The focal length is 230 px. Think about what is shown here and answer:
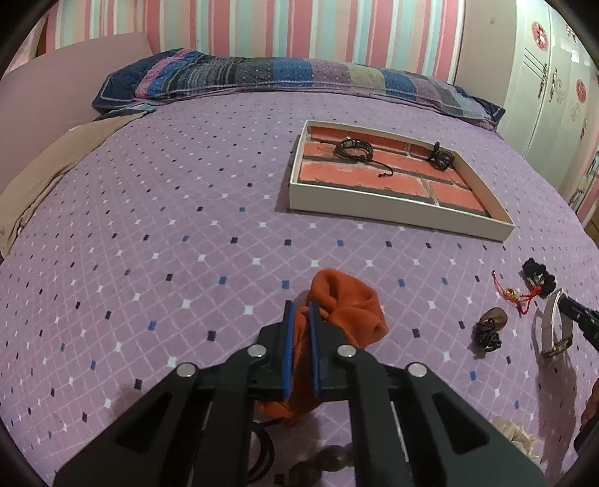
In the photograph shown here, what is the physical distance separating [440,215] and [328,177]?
0.157 m

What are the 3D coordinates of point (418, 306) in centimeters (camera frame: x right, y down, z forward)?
(10.5, 5.4, 17.9)

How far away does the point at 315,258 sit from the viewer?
0.702 feet

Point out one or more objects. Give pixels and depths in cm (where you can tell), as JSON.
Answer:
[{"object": "tray", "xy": [393, 210], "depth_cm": 24.1}, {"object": "soft orange cloth scrunchie", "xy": [346, 304]}]

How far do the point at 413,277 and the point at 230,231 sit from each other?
0.624ft

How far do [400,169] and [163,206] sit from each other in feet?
1.203

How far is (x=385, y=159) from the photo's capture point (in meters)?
0.370

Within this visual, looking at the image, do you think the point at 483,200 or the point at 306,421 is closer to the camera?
the point at 306,421

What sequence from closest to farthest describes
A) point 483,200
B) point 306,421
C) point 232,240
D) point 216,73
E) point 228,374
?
point 228,374 → point 306,421 → point 232,240 → point 483,200 → point 216,73

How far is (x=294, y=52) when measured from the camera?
111.6 cm

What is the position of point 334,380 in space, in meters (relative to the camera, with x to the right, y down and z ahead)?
(0.011, 0.043, 0.064)

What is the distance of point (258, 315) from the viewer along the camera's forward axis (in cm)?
17.0

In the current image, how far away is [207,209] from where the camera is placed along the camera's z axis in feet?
0.836

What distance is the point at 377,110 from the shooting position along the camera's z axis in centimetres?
66.3

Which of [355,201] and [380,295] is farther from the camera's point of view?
[355,201]

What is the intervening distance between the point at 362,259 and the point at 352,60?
1.590 m

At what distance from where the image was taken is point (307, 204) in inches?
9.87

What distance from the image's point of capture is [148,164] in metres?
0.343
